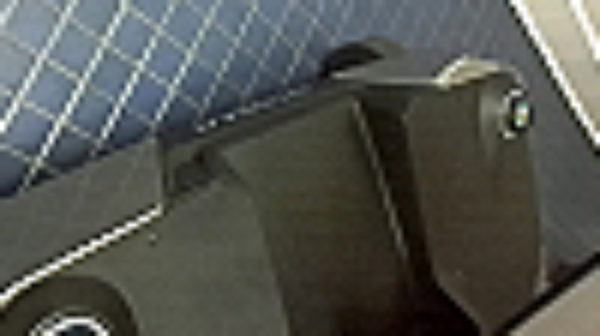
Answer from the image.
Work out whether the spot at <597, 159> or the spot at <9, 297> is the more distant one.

The spot at <597, 159>.

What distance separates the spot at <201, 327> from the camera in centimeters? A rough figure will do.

40 centimetres.

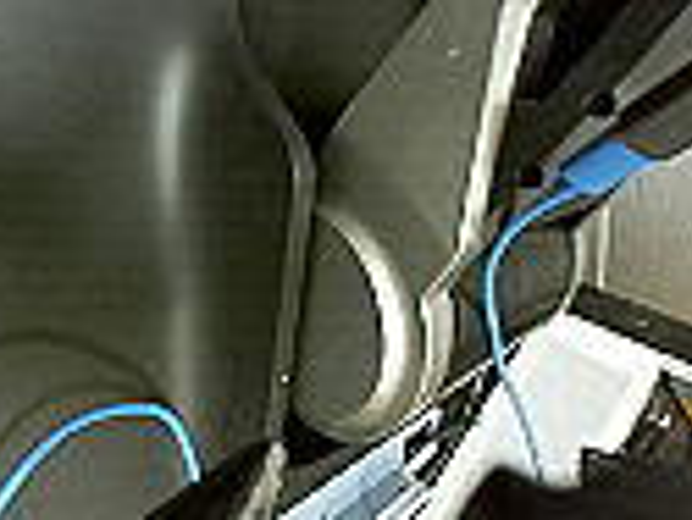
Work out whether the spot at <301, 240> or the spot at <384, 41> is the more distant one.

The spot at <384, 41>.

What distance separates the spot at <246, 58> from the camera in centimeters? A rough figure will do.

20 centimetres.

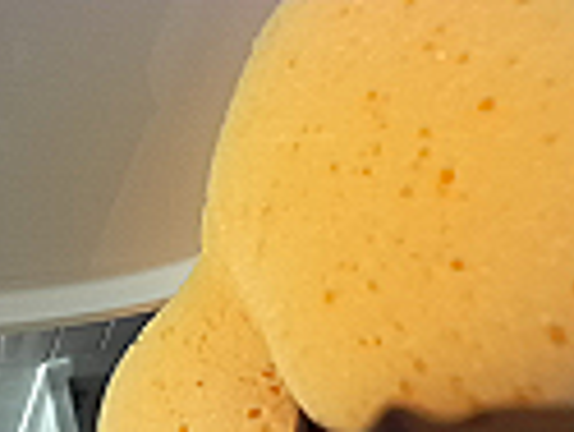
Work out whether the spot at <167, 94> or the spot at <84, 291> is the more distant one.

The spot at <84, 291>.

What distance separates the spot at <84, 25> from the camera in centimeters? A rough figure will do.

14 centimetres.

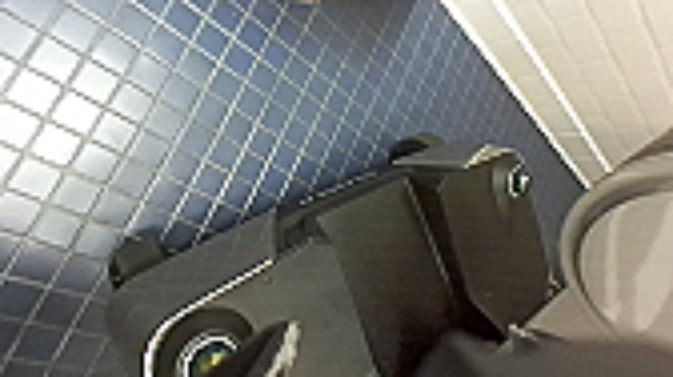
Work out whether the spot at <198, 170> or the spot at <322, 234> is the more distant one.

The spot at <198, 170>.

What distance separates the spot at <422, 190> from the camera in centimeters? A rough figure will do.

54 centimetres.

